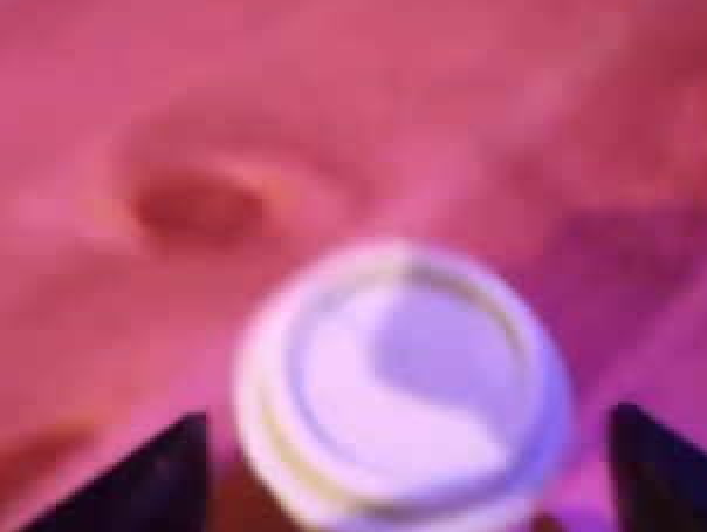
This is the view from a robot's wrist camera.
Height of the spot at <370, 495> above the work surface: 41 mm.
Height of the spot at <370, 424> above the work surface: 41 mm.
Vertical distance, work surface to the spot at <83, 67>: 0 mm.
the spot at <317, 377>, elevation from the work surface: 41 mm.
